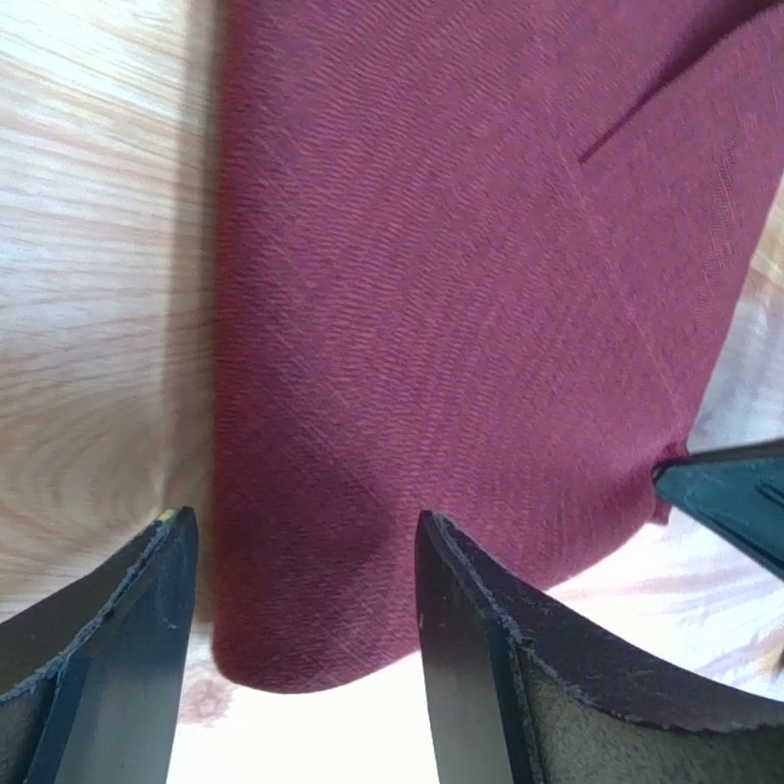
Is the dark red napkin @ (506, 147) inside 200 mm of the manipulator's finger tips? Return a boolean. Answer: true
